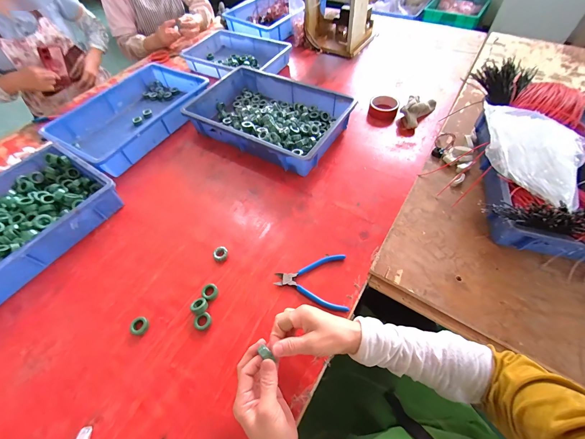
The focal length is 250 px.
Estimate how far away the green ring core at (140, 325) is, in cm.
47.8
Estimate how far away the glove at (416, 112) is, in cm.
76.8
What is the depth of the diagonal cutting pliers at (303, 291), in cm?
51.0
